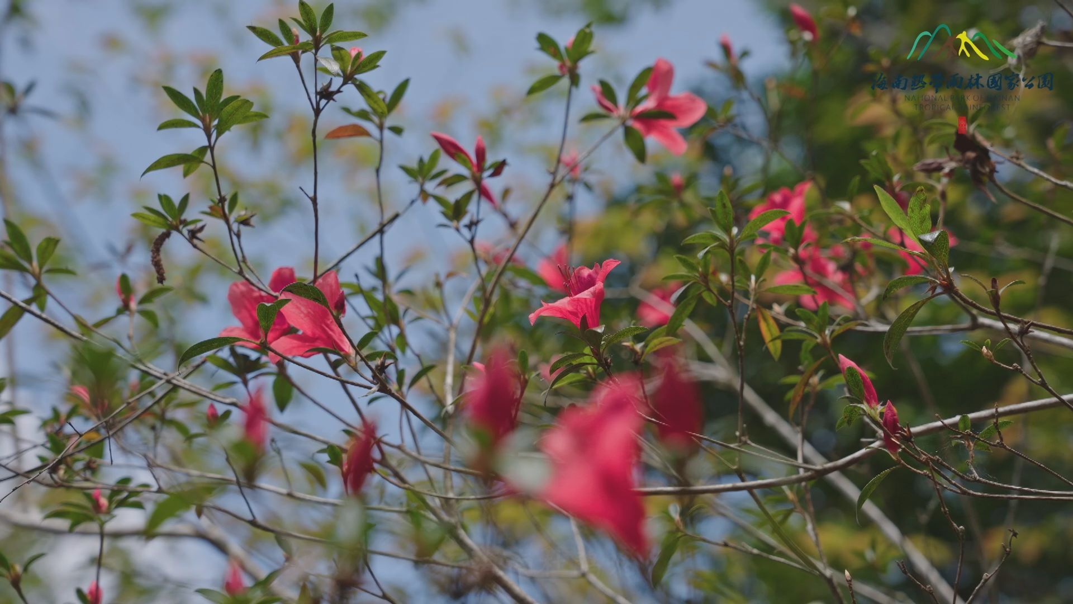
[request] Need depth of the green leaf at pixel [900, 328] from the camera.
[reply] 0.43 m
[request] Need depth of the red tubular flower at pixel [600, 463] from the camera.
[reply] 0.25 m
